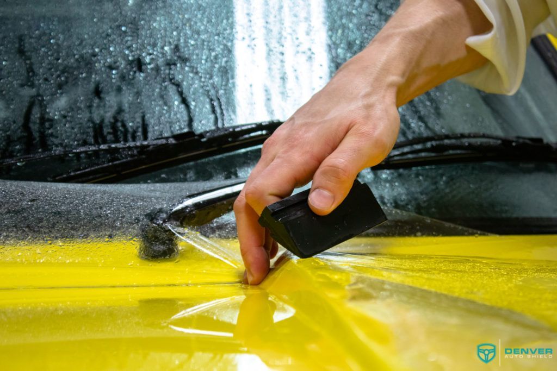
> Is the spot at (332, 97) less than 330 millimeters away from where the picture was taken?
no
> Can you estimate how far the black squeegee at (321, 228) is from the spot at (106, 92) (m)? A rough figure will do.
Looks like 0.33 meters.
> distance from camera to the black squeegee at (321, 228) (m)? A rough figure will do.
Roughly 0.51 meters from the viewpoint.
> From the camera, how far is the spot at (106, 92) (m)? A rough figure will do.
About 0.75 meters.
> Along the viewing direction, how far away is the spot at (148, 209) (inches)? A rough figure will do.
Roughly 24 inches from the viewpoint.
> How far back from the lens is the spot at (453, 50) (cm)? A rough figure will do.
72 centimeters from the camera.
